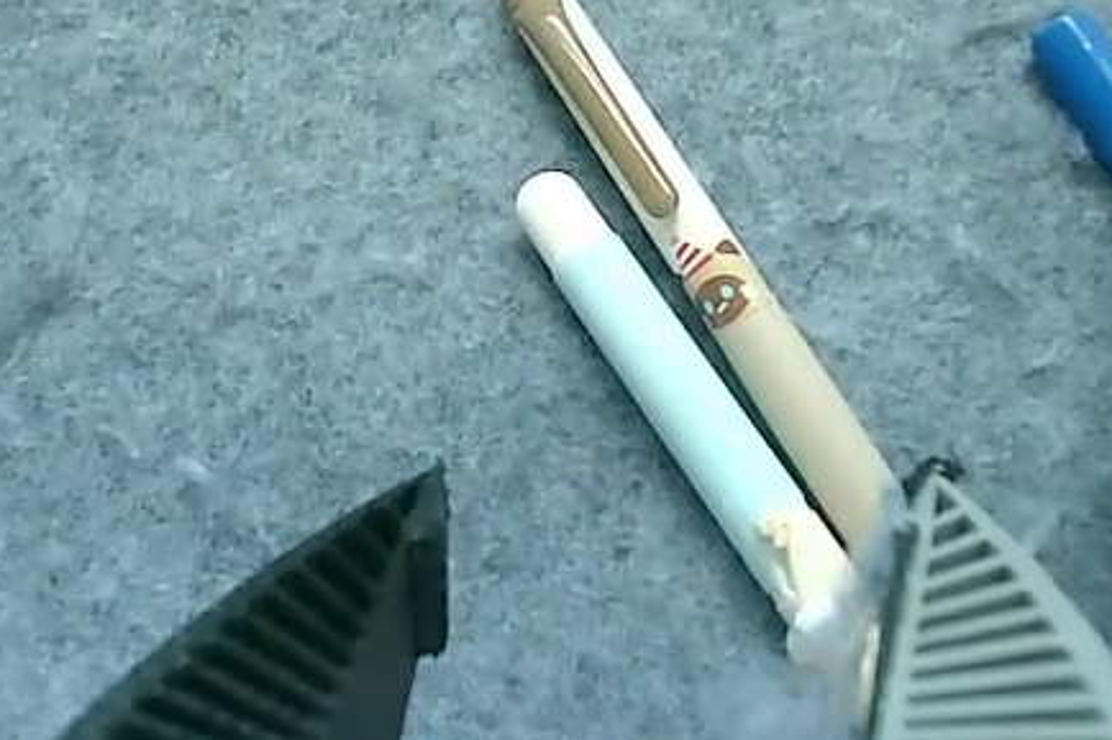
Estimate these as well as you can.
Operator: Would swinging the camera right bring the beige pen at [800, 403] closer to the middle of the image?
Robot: yes
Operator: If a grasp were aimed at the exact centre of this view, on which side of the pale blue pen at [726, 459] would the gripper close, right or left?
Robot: left
